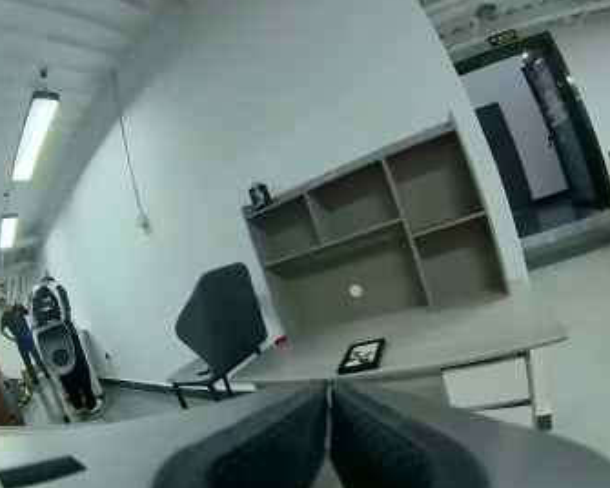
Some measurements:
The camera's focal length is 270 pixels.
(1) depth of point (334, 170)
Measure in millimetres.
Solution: 1024
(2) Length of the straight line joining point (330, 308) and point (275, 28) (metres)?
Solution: 1.312
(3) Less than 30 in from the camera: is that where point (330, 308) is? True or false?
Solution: false
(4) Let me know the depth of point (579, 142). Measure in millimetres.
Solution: 2333
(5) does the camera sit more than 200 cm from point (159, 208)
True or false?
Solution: false
